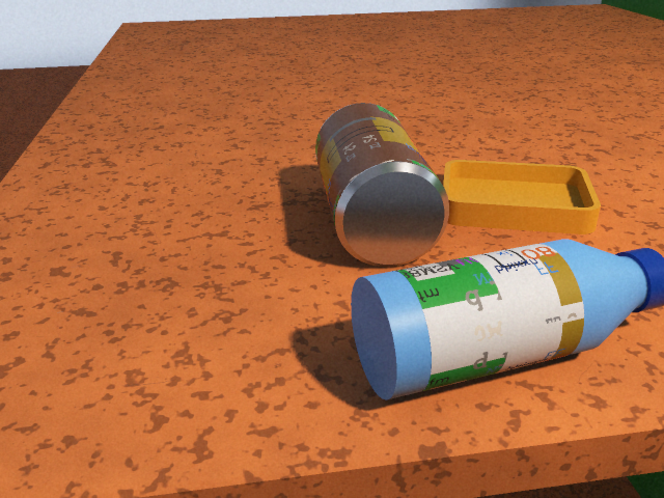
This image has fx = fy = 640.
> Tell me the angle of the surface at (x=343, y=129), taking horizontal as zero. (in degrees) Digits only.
32
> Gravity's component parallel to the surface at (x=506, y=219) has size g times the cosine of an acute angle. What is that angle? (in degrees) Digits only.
0
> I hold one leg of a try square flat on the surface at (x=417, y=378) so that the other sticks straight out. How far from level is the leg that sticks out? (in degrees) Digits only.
9
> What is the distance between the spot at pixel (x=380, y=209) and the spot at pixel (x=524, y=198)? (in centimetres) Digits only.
15
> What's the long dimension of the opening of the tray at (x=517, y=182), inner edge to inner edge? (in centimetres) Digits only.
9
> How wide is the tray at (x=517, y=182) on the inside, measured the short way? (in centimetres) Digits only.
7
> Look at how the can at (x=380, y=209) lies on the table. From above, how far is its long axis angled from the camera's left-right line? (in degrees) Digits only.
83
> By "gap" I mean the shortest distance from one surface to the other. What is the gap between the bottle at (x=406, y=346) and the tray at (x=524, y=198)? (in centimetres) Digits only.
8
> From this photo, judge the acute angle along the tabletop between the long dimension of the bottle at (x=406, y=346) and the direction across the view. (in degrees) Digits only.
18
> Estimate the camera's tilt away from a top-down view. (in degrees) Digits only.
61
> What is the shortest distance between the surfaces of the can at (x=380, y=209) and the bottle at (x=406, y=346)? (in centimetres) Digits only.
6
